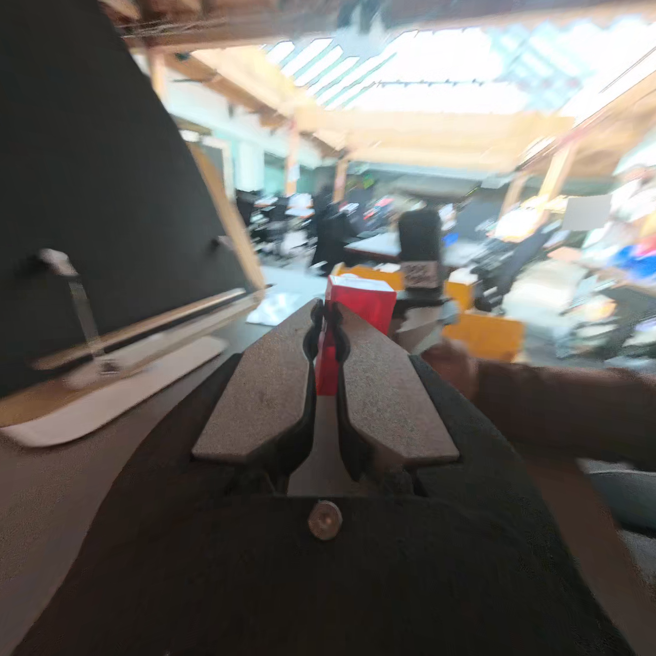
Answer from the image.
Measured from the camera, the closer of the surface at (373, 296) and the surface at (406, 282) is the surface at (373, 296).
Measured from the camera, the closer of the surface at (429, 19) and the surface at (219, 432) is the surface at (219, 432).
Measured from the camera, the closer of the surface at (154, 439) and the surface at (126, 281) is the surface at (154, 439).
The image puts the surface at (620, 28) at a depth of 3.322 m.
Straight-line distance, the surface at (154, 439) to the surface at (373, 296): 0.100 m.
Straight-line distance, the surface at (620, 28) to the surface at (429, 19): 2.389 m.
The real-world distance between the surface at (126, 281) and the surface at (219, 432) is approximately 0.238 m.
